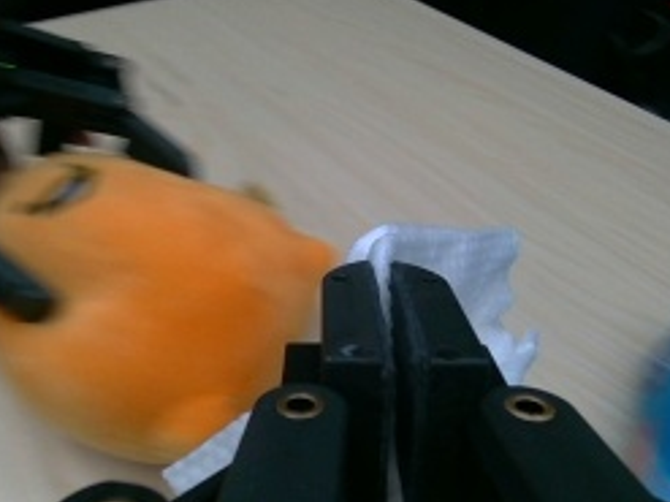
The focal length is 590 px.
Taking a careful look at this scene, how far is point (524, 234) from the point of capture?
37.8cm

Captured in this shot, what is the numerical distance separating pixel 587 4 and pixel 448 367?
1.771m

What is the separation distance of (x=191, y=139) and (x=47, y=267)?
239 mm

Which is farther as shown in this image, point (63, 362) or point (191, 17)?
point (191, 17)

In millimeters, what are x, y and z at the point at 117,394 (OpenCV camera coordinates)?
(-72, 48, 193)

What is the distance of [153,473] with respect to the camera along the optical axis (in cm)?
24.0

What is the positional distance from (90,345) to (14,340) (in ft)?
0.096

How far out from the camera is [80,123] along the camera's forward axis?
272 millimetres

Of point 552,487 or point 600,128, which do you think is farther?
point 600,128

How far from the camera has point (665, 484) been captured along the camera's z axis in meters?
0.203

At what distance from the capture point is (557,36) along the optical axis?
161.5 centimetres

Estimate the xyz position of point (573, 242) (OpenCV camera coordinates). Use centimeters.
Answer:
(15.0, -0.5, 37.6)

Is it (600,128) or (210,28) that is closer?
(600,128)

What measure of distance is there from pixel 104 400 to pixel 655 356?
27.2 centimetres

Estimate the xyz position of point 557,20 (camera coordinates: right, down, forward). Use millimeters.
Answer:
(589, -612, 1589)

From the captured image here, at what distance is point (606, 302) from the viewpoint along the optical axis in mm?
339

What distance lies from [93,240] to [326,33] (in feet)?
1.446

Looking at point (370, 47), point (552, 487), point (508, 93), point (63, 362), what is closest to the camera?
point (552, 487)

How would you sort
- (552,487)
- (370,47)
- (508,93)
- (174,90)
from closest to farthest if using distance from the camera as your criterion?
(552,487) < (174,90) < (508,93) < (370,47)

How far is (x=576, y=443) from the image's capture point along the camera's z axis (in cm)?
6.2

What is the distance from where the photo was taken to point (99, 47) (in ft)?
1.702

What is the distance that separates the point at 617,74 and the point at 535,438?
1.849 m

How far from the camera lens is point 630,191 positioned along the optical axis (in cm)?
42.4
